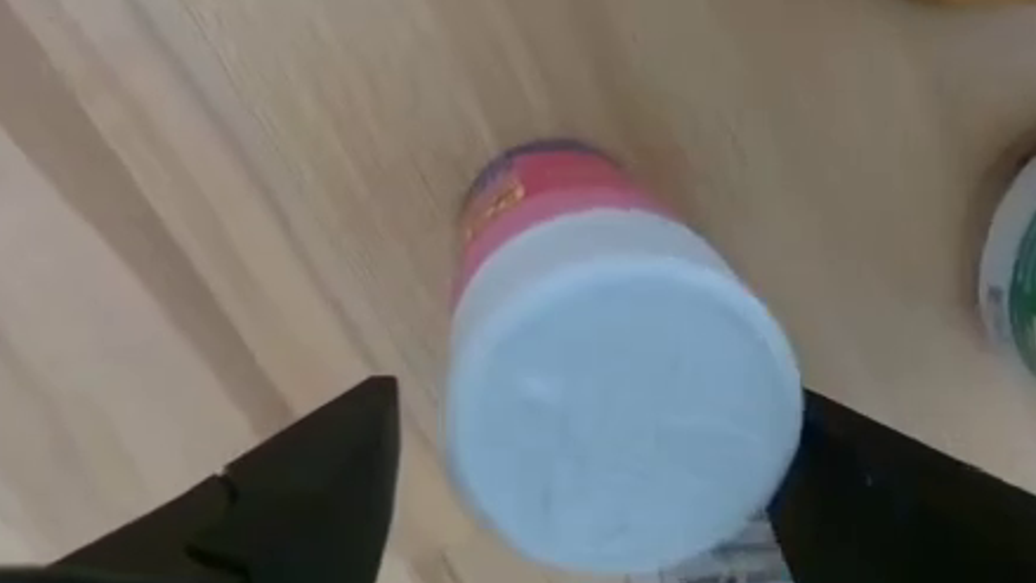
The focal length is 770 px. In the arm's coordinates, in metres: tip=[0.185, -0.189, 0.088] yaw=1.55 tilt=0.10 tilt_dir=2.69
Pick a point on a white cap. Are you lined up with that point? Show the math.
White cap: pixel (624, 400)
Going straight down, the gripper lands at: (587, 405)
Gap right in the image ≈ 0.000 m
Gap up in the image ≈ 0.014 m
Image right, in the arm's axes = (cos(yaw), sin(yaw)) = (cos(1.55), sin(1.55)) = (0.021, 1.000)
Image up, in the arm's axes = (-sin(yaw), cos(yaw)) = (-1.000, 0.021)
Move = gap right × image right + gap up × image up = 0.000 × (0.021, 1.000) + 0.014 × (-1.000, 0.021) = (-0.014, 0.000) m
Target = tip + move = (0.185, -0.189) + (-0.014, 0.000) = (0.171, -0.189) m
Distance to move = √((-0.014)² + 0.000²) = 0.014 m
Lined up (within 0.02 m)? 0.014 < 0.02, so yes
